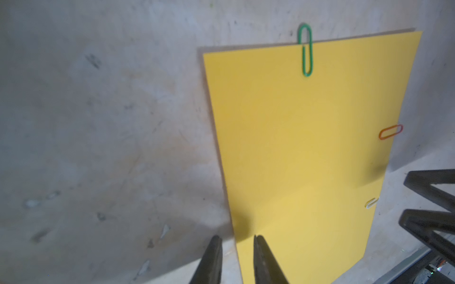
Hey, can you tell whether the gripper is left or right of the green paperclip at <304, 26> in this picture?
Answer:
left
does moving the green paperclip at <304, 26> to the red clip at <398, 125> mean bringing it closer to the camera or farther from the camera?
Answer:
farther
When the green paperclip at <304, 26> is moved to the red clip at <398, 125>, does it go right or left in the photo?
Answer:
right
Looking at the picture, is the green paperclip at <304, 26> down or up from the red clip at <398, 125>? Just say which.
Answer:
up
